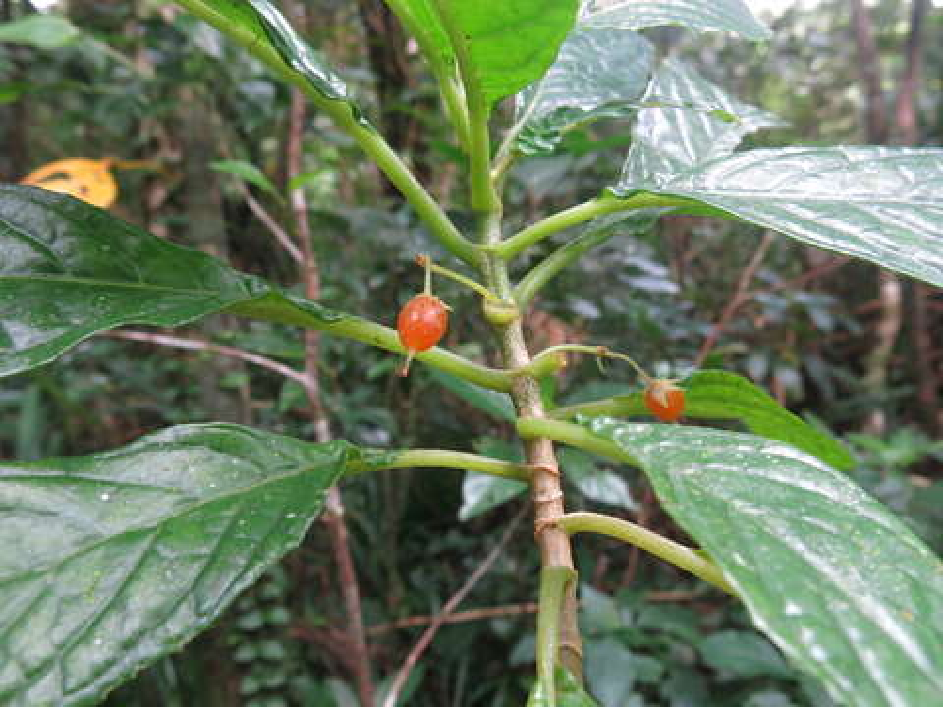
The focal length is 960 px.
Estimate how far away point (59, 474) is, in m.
0.143
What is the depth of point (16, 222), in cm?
15.5
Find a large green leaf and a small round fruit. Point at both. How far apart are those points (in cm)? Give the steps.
Large green leaf: pixel (729, 407), depth ≈ 16.7 cm
Small round fruit: pixel (421, 323), depth ≈ 15.6 cm
Gap across the image ≈ 5.5 cm
Depth gap = 16.7 - 15.6 = 1.1 cm
Total distance = √(gap across the image² + depth gap²) = √(5.5² + 1.1²) = 5.6 cm
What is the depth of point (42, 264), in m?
0.154
